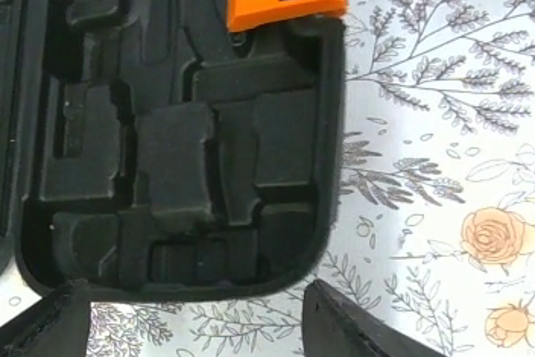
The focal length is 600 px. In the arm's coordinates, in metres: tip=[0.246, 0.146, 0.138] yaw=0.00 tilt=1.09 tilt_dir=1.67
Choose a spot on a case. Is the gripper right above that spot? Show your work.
Case: at (34, 93)
Spot straight below the gripper: (247, 319)
Error right in the picture ~ -0.096 m
Error up in the picture ~ 0.105 m
Picture right, in the arm's axes = (cos(yaw), sin(yaw)) = (cos(0.00), sin(0.00)) = (1.000, 0.000)
Picture up, in the arm's axes = (-sin(yaw), cos(yaw)) = (0.000, 1.000)
Move = error right * picture right + error up * picture up = -0.096 * (1.000, 0.000) + 0.105 * (0.000, 1.000) = (-0.096, 0.105) m
New position = tip + move = (0.246, 0.146) + (-0.096, 0.105) = (0.150, 0.251) m
Length of the move = sqrt((-0.096)**2 + 0.105**2) = 0.142 m
Lined up (within 0.02 m)? 0.142 >= 0.02, so no
